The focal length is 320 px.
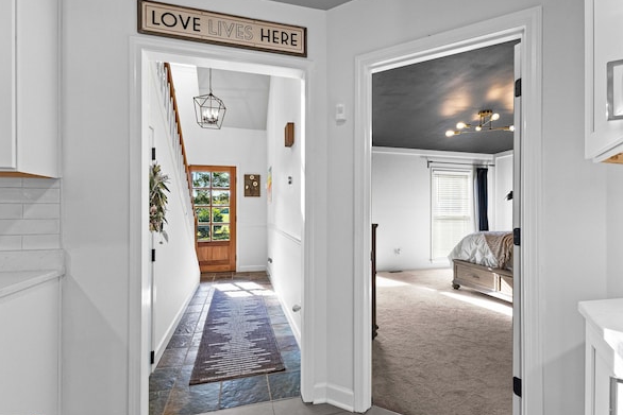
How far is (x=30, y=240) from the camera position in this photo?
1.70 metres

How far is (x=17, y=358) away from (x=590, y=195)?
8.19ft

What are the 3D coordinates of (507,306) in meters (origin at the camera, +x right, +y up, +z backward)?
(2.58, -1.30, -4.18)

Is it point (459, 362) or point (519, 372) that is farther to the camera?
point (459, 362)

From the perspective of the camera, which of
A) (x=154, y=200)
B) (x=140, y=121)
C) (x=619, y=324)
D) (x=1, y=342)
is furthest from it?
(x=154, y=200)

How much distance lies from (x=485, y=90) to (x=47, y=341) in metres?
4.31

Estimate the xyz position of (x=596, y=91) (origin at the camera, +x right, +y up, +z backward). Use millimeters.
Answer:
(923, 374, -1030)

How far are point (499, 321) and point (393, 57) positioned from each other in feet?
10.4

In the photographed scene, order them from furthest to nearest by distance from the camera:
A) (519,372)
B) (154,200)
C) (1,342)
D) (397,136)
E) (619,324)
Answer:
(397,136) > (154,200) > (519,372) > (1,342) > (619,324)

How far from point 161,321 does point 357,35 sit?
107 inches

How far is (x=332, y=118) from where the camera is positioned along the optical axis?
213 cm

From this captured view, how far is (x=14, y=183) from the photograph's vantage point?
5.55ft

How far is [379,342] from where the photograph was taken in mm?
3058

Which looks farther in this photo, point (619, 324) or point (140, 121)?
point (140, 121)

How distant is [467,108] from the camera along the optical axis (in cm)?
423

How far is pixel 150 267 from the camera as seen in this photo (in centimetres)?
232

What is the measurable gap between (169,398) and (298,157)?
2182 millimetres

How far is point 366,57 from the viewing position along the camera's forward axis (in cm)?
201

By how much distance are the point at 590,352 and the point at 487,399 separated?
4.56 feet

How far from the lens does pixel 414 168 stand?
702cm

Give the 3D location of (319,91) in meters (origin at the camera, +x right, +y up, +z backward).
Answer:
(0.05, 0.77, -2.15)

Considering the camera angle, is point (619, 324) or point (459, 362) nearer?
point (619, 324)

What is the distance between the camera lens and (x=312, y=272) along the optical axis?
212cm
